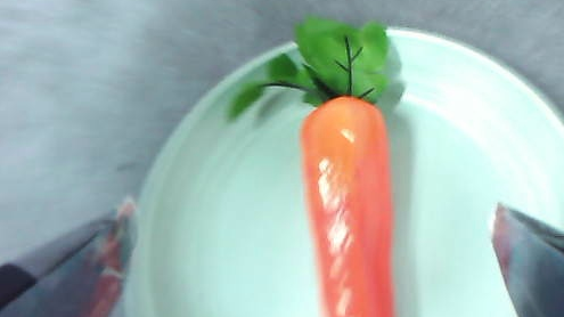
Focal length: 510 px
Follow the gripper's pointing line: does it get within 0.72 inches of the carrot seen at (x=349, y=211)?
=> No
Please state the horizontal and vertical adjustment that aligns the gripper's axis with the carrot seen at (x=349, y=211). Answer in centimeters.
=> right: 1.3 and down: 3.9
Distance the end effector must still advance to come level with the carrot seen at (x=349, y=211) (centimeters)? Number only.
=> 6.6
